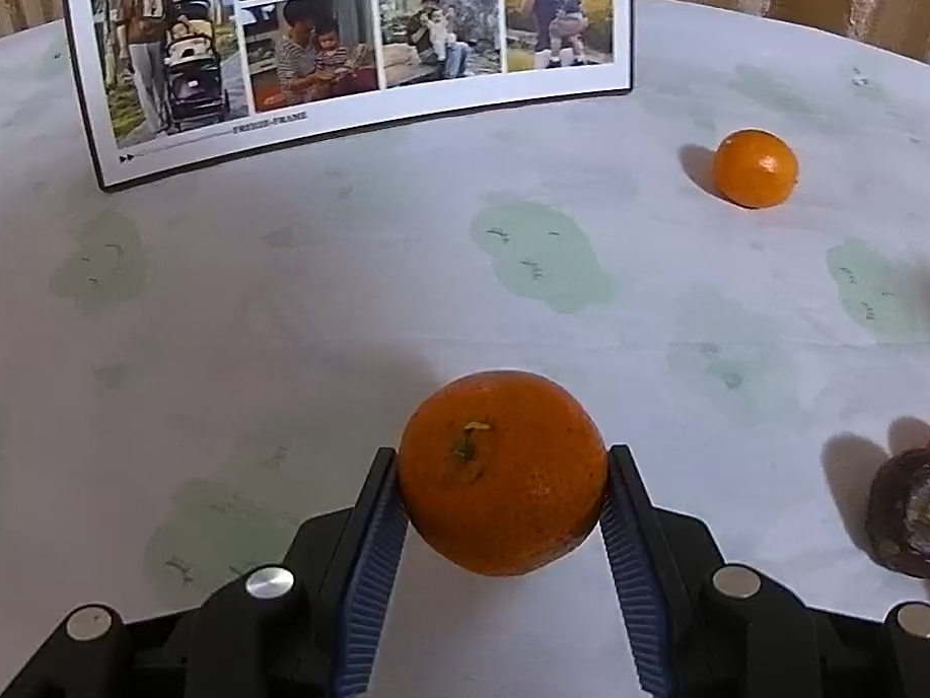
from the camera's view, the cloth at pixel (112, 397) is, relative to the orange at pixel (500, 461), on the left.
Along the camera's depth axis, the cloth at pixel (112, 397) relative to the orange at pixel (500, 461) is farther.
